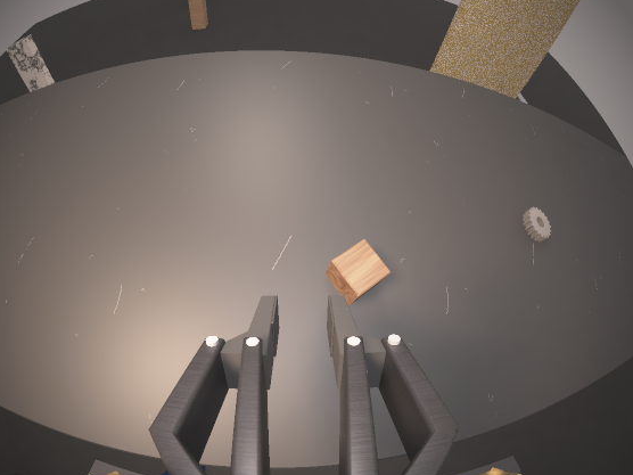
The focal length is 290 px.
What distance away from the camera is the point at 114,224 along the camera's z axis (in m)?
0.234

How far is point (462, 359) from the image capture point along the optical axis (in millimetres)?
221

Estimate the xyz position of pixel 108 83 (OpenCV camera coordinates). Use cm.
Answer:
(-32.0, -24.6, 32.9)

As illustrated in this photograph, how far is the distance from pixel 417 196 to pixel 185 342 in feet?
0.848

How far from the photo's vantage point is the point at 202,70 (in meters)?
0.350

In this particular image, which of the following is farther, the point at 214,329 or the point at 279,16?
the point at 279,16

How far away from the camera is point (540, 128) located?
420 millimetres

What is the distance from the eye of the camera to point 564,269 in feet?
0.927

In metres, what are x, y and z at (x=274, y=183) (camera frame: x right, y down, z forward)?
(-0.040, -0.051, 0.274)

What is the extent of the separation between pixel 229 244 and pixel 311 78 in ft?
0.865

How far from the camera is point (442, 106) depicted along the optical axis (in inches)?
14.77

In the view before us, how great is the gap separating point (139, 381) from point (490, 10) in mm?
1696

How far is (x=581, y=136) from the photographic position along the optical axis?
467mm

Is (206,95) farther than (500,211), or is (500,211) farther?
(206,95)

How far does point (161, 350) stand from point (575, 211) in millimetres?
574

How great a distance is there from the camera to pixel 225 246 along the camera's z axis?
0.788 ft

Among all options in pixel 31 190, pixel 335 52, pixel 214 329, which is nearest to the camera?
pixel 214 329
